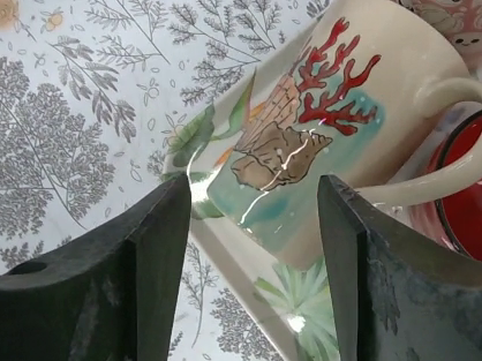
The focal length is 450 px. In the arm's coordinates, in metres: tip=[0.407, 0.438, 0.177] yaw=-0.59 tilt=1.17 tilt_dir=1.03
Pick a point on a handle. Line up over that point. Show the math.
Handle: pixel (454, 177)
Spot straight below the gripper: (269, 214)
Error right in the picture ≈ 0.082 m
Error up in the picture ≈ 0.011 m
Picture right, in the arm's axes = (cos(yaw), sin(yaw)) = (cos(-0.59), sin(-0.59)) = (0.831, -0.556)
Picture up, in the arm's axes = (-sin(yaw), cos(yaw)) = (0.556, 0.831)
Move = error right × picture right + error up × picture up = 0.082 × (0.831, -0.556) + 0.011 × (0.556, 0.831) = (0.074, -0.036) m
New position = tip + move = (0.407, 0.438) + (0.074, -0.036) = (0.481, 0.402) m
Distance to move = √(0.074² + (-0.036)²) = 0.082 m
Already lined up (within 0.02 m)? 0.082 ≥ 0.02, so no
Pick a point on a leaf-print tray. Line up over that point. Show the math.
Leaf-print tray: pixel (288, 300)
Spot straight below the gripper: (269, 214)
Error right in the picture ≈ 0.005 m
Error up in the picture ≈ -0.046 m
Picture right, in the arm's axes = (cos(yaw), sin(yaw)) = (cos(-0.59), sin(-0.59)) = (0.831, -0.556)
Picture up, in the arm's axes = (-sin(yaw), cos(yaw)) = (0.556, 0.831)
Move = error right × picture right + error up × picture up = 0.005 × (0.831, -0.556) + (-0.046) × (0.556, 0.831) = (-0.021, -0.041) m
New position = tip + move = (0.407, 0.438) + (-0.021, -0.041) = (0.386, 0.397) m
Distance to move = √((-0.021)² + (-0.041)²) = 0.046 m
Already lined up (within 0.02 m)? 0.046 ≥ 0.02, so no
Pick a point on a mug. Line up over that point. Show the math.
Mug: pixel (370, 83)
Spot straight below the gripper: (269, 214)
Error right in the picture ≈ 0.052 m
Error up in the picture ≈ 0.061 m
Picture right, in the arm's axes = (cos(yaw), sin(yaw)) = (cos(-0.59), sin(-0.59)) = (0.831, -0.556)
Picture up, in the arm's axes = (-sin(yaw), cos(yaw)) = (0.556, 0.831)
Move = error right × picture right + error up × picture up = 0.052 × (0.831, -0.556) + 0.061 × (0.556, 0.831) = (0.077, 0.022) m
New position = tip + move = (0.407, 0.438) + (0.077, 0.022) = (0.484, 0.460) m
Distance to move = √(0.077² + 0.022²) = 0.080 m
Already lined up (within 0.02 m)? 0.080 ≥ 0.02, so no
